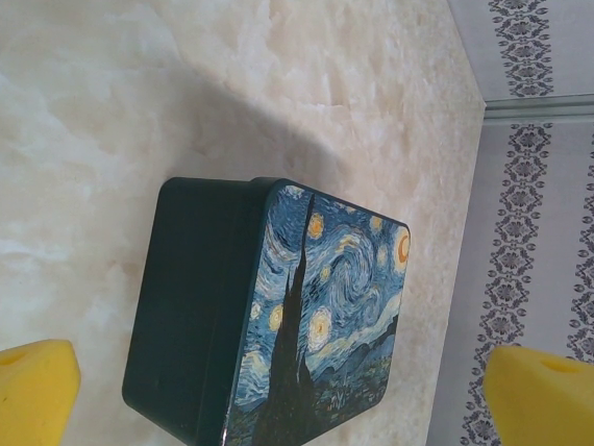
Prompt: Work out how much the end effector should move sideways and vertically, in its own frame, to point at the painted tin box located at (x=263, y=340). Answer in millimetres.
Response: left 8 and down 53

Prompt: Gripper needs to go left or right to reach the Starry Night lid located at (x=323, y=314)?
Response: right

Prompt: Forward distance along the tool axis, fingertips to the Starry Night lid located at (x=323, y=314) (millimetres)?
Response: 99

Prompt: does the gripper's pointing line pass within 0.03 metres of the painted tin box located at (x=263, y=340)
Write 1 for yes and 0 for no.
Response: 0

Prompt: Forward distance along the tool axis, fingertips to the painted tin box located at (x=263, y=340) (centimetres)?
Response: 6.4

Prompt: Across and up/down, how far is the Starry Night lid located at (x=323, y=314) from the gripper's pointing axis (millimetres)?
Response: right 22 and down 68

